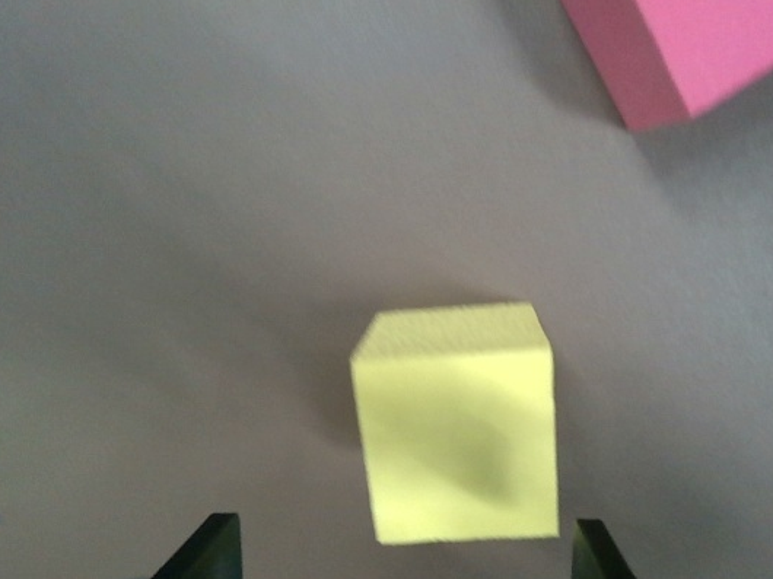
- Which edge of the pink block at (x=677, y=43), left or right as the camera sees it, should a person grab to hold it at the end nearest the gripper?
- left
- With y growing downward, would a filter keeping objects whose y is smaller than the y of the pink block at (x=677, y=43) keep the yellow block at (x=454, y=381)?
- no
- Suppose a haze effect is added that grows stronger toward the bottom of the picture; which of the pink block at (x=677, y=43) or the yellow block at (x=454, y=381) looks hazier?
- the yellow block
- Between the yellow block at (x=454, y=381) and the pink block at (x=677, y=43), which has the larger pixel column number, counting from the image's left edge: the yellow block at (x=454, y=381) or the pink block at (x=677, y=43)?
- the pink block
